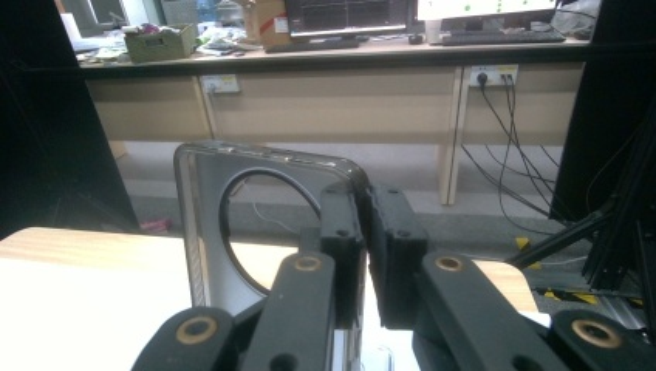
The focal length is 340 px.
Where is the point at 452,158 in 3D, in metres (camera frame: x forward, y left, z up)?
(1.568, -0.582, 0.128)

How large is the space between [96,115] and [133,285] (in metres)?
1.08

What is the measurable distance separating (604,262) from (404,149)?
1410mm

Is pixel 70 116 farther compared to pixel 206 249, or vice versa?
pixel 70 116

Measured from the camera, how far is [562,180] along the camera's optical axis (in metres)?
1.21

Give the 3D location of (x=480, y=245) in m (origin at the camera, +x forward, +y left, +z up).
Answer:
(1.417, -0.644, -0.250)

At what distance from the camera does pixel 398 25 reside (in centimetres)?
162.0

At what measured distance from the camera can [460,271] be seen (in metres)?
0.07

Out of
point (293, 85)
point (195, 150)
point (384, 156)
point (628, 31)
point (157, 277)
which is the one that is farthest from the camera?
point (384, 156)

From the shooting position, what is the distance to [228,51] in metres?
1.60

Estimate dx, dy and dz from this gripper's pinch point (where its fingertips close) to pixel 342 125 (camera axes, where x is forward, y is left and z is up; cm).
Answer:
(150.8, -6.3, 29.5)

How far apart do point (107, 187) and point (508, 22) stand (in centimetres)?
191.7

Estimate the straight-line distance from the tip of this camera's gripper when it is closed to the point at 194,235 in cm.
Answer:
10.1

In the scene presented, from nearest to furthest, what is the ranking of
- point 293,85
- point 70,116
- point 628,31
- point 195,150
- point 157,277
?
point 195,150, point 157,277, point 628,31, point 70,116, point 293,85

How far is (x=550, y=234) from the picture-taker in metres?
1.42

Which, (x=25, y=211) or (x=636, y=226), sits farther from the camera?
(x=25, y=211)

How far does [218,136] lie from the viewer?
1745 millimetres

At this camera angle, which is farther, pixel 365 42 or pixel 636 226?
pixel 365 42

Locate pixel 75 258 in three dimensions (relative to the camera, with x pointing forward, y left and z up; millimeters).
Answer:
(490, 371, -107)

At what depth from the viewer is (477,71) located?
134.9 centimetres

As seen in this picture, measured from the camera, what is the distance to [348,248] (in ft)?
0.26

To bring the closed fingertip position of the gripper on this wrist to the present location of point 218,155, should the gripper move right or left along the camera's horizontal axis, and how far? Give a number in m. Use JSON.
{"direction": "left", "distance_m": 0.060}

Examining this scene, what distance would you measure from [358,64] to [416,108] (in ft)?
1.94

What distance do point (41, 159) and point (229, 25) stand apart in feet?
4.41

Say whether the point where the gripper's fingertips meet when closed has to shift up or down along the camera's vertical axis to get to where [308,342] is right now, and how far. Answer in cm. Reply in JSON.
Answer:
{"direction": "down", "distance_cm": 1.7}

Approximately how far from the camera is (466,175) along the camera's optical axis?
193.6cm

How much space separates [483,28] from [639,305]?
1266 millimetres
